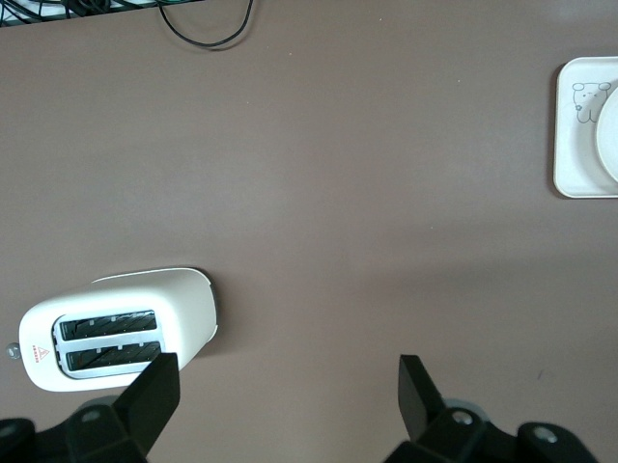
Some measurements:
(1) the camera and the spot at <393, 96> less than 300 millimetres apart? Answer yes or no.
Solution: No.
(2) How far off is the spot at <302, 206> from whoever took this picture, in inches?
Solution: Approximately 24.5 inches.
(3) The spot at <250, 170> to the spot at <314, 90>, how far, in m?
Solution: Approximately 0.167 metres.
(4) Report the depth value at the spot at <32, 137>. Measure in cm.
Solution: Approximately 62.4 centimetres.
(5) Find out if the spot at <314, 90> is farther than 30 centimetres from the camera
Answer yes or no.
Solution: Yes.
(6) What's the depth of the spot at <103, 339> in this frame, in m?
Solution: Approximately 0.500 metres.
